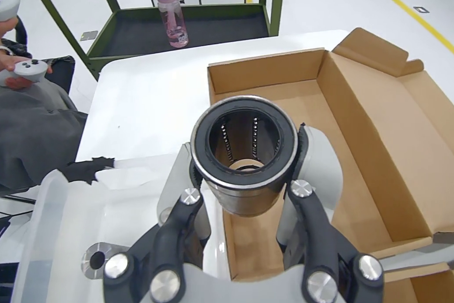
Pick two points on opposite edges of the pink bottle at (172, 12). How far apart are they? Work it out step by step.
Real size ≈ 7.4 cm
Endpoints: (161, 16), (181, 10)
Size in the image = √((181 − 161)² + (16 − 10)²) = 21 px
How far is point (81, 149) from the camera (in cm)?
35.6
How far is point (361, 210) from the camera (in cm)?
28.3
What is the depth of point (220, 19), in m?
0.894
